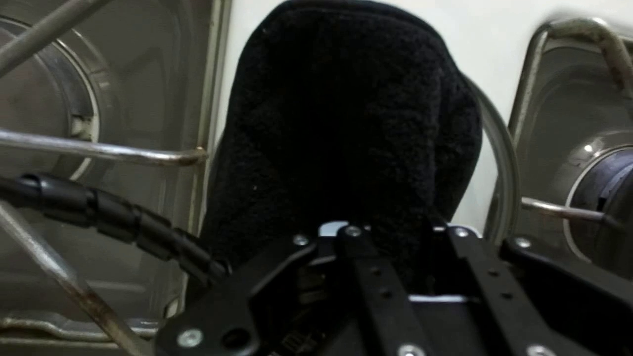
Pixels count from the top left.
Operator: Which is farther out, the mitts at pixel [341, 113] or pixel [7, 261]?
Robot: pixel [7, 261]
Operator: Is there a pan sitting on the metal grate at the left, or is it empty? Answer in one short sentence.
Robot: The grate at the left is empty, with no pan on it.
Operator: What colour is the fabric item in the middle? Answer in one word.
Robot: Black
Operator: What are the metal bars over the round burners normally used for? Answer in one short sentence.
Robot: They hold pots and pans above the burners.
